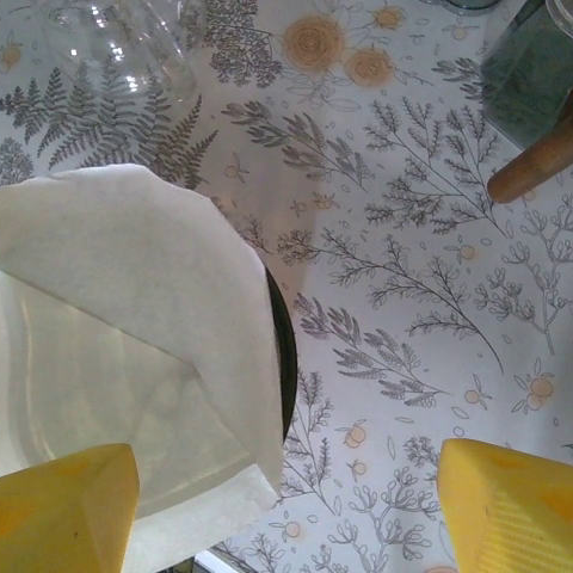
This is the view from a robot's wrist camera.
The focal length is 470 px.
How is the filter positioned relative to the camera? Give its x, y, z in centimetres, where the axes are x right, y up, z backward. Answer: (-5.4, -1.8, -13.9)
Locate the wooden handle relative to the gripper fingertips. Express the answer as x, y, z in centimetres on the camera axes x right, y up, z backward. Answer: (12.9, 9.9, -13.2)
